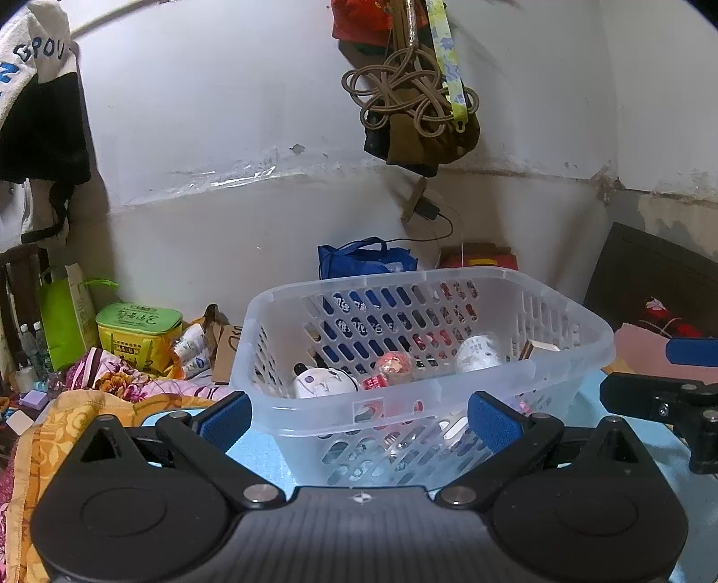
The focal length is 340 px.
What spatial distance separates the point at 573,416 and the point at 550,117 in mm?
1051

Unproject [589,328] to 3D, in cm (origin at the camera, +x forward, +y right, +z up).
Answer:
(23.0, 19.2, -0.8)

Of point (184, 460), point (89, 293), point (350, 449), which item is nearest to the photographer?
point (184, 460)

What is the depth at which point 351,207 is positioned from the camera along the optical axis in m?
0.919

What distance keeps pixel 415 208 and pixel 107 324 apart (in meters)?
0.968

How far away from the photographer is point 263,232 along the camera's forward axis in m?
0.909

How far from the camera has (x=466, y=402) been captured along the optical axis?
0.573ft

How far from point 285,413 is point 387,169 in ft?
2.861

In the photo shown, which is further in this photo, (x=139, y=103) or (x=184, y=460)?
(x=139, y=103)

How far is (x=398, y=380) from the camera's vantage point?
0.325 m

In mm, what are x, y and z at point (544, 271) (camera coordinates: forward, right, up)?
(1085, 682, 173)

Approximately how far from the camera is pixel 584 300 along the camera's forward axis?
111.5 centimetres

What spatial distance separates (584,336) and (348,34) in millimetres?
858

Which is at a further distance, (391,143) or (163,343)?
(163,343)

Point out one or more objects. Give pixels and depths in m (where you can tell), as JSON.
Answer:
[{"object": "clear perforated plastic basket", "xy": [314, 403]}, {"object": "small box", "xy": [540, 347]}, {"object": "red-and-white ball", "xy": [395, 365], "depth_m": 0.332}, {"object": "white patterned ball", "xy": [478, 354], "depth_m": 0.289}, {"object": "green bag", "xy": [63, 323]}, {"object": "green tin", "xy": [137, 327], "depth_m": 0.814}]

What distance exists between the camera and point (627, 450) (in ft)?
0.219

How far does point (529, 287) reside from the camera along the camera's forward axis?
319 millimetres

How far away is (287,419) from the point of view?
0.163 metres
